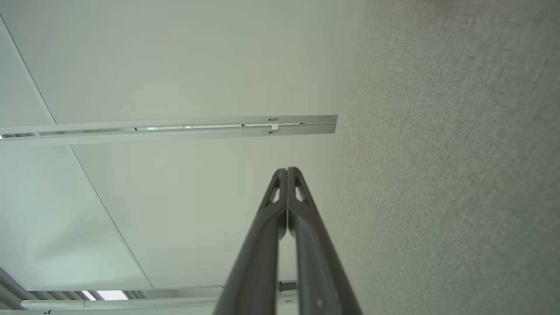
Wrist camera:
1. Give the depth of the spot at (165, 279) relative to the camera. Answer in inches. Round it. Tell me briefly.
48 in.
2. depth from camera for the spot at (374, 48)
Answer in inches. Round it. Tell me briefly.
10 in.
3. Which is nearer in depth, the spot at (354, 229) or the spot at (433, 180)? Tell me briefly.
Going with the spot at (433, 180).
4. Range to the spot at (418, 225), in inches? Round it. Tell me briefly.
7 in.
5. Tell me the distance between the camera and the spot at (508, 229). Answer in inches. Round it. Tell me briefly.
Looks like 5 in.
